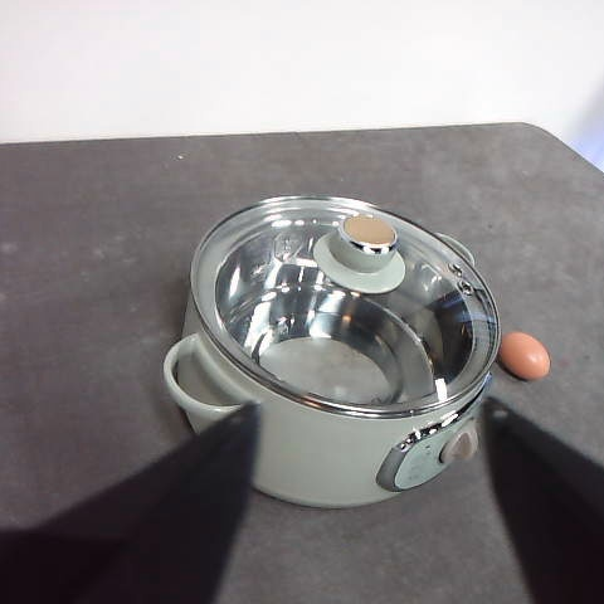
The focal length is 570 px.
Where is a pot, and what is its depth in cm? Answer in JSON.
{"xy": [340, 317], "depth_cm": 53.8}
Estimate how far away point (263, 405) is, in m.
0.358
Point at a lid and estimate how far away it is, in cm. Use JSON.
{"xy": [368, 336], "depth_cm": 53.9}
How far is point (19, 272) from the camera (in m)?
0.547
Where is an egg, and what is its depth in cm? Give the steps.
Position in the image: (521, 352)
Endpoints: (524, 332), (524, 379)
Size in the image = 379 - 332 = 47 px
Physical size ≈ 4.9 cm
Distance from the camera = focal length × physical size / size in the image = 570 × 4.9 / 47 = 59.4 cm
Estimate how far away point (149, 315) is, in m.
0.548
